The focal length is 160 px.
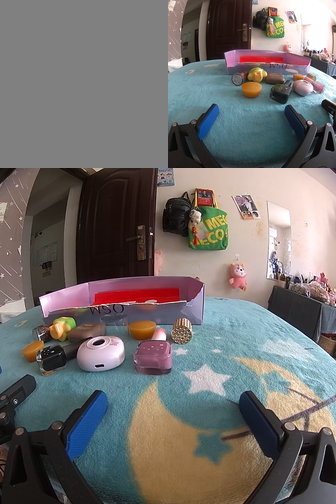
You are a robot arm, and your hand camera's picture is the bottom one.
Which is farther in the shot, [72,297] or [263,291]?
[263,291]

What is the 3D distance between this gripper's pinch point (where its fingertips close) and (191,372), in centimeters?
2.4

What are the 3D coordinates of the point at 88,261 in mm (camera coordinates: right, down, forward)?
(-693, -650, 1145)

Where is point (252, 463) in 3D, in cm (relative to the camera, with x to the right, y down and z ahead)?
(4.7, 7.1, 5.8)

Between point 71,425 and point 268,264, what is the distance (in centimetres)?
165.3

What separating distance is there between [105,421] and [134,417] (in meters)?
0.021

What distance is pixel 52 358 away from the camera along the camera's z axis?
132mm

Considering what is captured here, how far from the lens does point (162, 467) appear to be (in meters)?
0.062

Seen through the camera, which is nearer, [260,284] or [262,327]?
[262,327]

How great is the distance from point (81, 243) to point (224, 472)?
1612 mm

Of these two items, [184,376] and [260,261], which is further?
[260,261]

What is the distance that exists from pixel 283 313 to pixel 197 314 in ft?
4.111

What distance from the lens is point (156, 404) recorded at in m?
0.106

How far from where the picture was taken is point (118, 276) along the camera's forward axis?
42.90 inches

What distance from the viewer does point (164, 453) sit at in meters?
0.070

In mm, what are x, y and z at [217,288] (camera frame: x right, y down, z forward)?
(432, -425, 1304)

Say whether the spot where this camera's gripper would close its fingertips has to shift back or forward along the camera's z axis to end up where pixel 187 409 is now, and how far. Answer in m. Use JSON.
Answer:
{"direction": "back", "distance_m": 0.024}

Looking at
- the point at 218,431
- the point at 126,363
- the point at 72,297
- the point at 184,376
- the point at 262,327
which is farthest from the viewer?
the point at 72,297

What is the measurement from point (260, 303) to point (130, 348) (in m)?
1.515

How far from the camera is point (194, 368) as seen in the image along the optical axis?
0.481 ft

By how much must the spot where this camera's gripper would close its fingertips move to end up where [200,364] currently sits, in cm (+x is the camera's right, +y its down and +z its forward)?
(2.6, -1.7, 2.5)

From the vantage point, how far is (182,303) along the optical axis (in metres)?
0.229

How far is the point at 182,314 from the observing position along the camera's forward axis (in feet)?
0.796

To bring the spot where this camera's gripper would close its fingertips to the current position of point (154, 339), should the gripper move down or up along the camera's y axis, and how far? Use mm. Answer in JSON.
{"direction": "up", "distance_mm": 42}

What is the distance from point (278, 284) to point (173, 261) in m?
1.015

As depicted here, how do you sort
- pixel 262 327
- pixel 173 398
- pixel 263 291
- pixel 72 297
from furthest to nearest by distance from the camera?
pixel 263 291 > pixel 72 297 > pixel 262 327 > pixel 173 398

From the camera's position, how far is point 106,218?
92.5 cm
